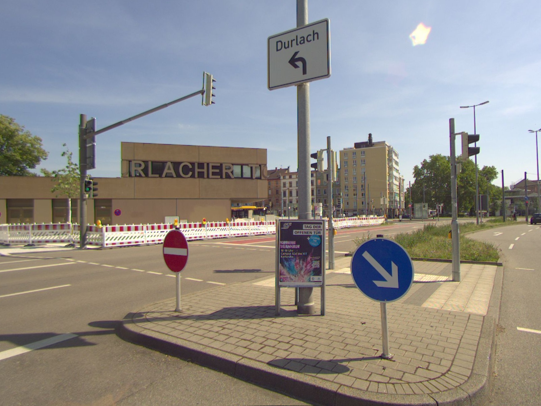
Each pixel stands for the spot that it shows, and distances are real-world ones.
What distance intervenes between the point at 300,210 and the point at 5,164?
7522 centimetres

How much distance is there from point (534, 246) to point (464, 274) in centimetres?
900

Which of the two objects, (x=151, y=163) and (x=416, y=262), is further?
(x=151, y=163)

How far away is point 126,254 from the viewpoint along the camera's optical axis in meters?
11.5

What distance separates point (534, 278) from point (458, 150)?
3.24m

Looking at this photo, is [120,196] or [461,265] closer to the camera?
[461,265]

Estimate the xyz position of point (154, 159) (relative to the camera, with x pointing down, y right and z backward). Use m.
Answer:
(-3.71, -10.37, -30.12)

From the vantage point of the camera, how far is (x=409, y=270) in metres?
7.99

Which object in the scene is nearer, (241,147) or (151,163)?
(151,163)

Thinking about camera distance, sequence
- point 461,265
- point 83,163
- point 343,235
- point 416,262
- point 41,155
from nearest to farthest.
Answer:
point 461,265 < point 416,262 < point 83,163 < point 343,235 < point 41,155

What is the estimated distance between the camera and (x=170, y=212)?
29.8 meters

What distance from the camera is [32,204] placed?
26.9 meters

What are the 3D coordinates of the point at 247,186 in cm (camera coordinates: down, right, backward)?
(-146, -219, -3174)

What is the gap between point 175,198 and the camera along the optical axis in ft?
98.2

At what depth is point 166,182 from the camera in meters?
29.8

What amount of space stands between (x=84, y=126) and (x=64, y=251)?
6.73 metres

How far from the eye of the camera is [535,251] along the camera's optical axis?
11.9m

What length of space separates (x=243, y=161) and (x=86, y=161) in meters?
16.9

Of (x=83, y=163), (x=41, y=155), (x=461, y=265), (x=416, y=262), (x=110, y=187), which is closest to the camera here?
(x=461, y=265)

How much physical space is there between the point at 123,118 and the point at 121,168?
1578 cm

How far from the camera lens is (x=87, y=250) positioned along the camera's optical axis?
12874 millimetres

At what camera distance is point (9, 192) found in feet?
87.2

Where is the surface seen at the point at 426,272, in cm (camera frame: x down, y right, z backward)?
(159, 371, -778)
